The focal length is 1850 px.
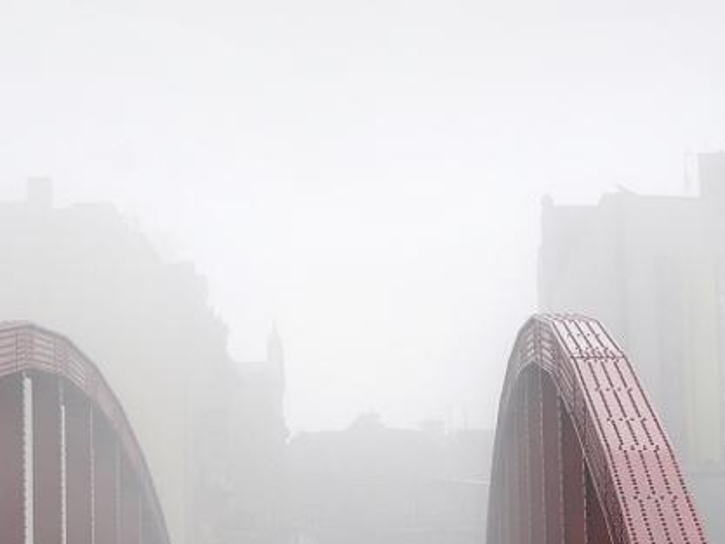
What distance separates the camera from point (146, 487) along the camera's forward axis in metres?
29.6

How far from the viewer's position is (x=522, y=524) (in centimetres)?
2359

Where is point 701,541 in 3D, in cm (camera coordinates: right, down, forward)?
(239, 190, 1330)

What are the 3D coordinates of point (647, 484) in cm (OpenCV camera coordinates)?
(214, 160, 1411)

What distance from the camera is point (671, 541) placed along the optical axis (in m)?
13.3

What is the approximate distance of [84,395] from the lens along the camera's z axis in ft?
79.6

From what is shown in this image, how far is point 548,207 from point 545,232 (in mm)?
1274

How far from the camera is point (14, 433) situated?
2124 cm

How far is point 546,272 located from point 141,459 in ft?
155

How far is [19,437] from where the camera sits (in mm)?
21288

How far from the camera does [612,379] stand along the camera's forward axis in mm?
16010

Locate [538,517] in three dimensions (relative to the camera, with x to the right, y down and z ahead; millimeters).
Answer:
(1932, 2711, 20663)

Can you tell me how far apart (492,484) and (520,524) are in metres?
7.72

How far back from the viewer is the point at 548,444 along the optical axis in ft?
63.6

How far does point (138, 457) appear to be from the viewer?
2886cm
